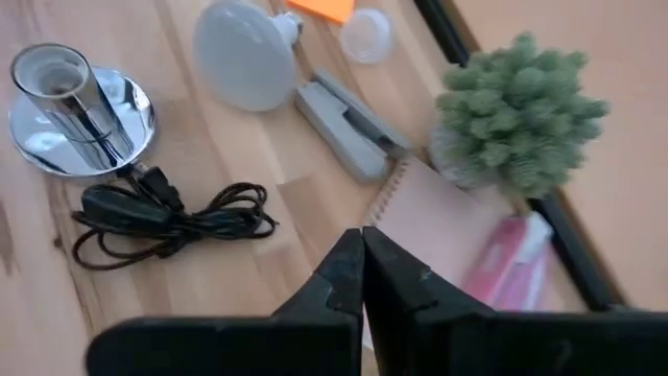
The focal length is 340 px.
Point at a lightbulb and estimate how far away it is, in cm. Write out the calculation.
Position in the image: (244, 41)
Endpoints: (193, 46), (296, 65)
Size in pixels = √((296 - 193)² + (65 - 46)²) = 105 px
True size ≈ 9.1 cm
Distance from the camera = focal length · true size / size in pixels = 340 · 9.1 / 105 = 29.5 cm
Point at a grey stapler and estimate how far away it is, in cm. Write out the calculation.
Position in the image: (356, 132)
Endpoints: (306, 85), (387, 166)
Size in pixels = √((387 - 306)² + (166 - 85)²) = 115 px
True size ≈ 11.0 cm
Distance from the camera = focal length · true size / size in pixels = 340 · 11.0 / 115 = 32.5 cm
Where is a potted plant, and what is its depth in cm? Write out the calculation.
Position in the image: (516, 128)
Endpoints: (447, 93), (585, 142)
Size in pixels = √((585 - 447)² + (142 - 93)²) = 146 px
True size ≈ 11.9 cm
Distance from the camera = focal length · true size / size in pixels = 340 · 11.9 / 146 = 27.7 cm
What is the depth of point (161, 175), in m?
0.268
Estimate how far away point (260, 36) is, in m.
0.266
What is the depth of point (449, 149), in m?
0.296
